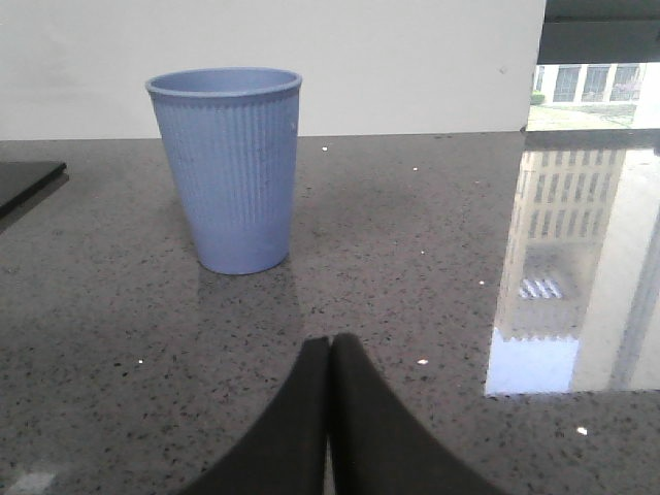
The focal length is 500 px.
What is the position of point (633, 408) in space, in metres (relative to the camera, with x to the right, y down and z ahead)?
(0.120, 0.069, 0.203)

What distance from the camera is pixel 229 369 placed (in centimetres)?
22.5

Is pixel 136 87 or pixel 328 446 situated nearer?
pixel 328 446

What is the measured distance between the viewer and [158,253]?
325 mm

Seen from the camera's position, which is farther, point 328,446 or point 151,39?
point 151,39

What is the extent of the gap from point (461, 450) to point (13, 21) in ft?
1.90

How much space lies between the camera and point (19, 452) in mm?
186

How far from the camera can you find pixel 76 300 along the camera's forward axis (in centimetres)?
27.7

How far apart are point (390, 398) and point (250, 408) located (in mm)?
133

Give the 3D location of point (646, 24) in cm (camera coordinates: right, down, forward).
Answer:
(50.8, -34.6, 82.6)

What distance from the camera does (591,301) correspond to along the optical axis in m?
0.27

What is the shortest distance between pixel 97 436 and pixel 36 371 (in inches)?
2.18

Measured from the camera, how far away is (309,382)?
9.1 centimetres

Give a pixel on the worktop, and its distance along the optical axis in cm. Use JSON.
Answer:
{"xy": [433, 238], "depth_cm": 34.1}

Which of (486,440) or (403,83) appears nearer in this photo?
(486,440)

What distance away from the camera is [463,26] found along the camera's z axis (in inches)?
20.68

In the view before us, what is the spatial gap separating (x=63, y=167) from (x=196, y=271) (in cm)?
24.1

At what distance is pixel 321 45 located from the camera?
53.3 cm
